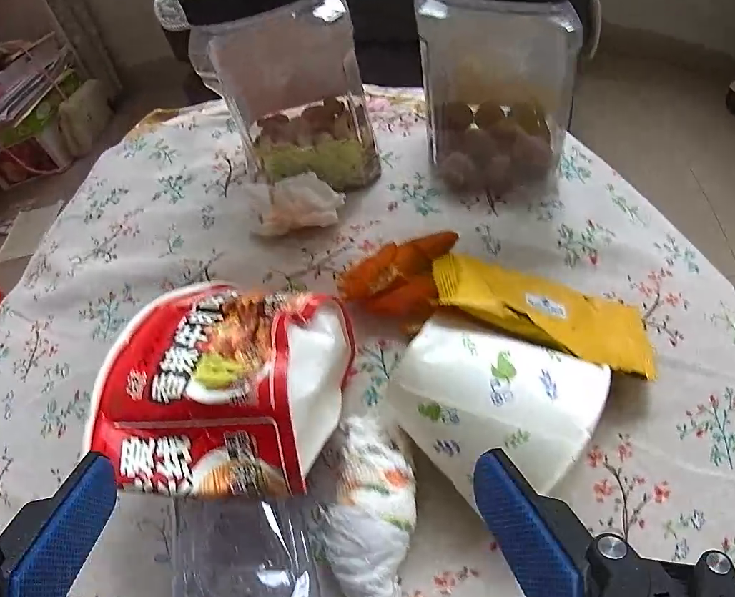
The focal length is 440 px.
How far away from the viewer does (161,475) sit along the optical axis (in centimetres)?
13.8

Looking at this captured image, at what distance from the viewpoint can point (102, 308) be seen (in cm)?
28.2

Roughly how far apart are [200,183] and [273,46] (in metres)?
0.159

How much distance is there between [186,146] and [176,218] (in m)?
0.093

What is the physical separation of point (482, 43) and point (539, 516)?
223 millimetres

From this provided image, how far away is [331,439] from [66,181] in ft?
3.635

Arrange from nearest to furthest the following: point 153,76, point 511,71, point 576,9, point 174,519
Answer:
point 174,519 < point 511,71 < point 576,9 < point 153,76

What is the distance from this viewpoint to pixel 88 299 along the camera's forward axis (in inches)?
11.37

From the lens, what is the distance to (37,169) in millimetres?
935

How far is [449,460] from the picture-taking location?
16.7cm

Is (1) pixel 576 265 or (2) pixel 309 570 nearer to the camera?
(2) pixel 309 570

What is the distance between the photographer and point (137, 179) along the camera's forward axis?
0.362 meters

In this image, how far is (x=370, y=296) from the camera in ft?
0.780

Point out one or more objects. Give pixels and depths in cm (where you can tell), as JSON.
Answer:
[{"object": "yellow wrapper", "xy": [547, 311]}, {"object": "noodle cup", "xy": [219, 396], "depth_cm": 14.3}, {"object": "napkin", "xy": [369, 524], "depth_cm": 16.0}, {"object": "paper cup", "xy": [498, 410], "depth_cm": 15.9}]

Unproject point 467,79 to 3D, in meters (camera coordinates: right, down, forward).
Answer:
(0.061, -0.126, 0.228)

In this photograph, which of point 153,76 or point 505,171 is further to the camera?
point 153,76

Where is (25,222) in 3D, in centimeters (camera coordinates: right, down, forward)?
(-84.2, -21.4, 85.3)

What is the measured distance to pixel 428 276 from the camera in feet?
0.801
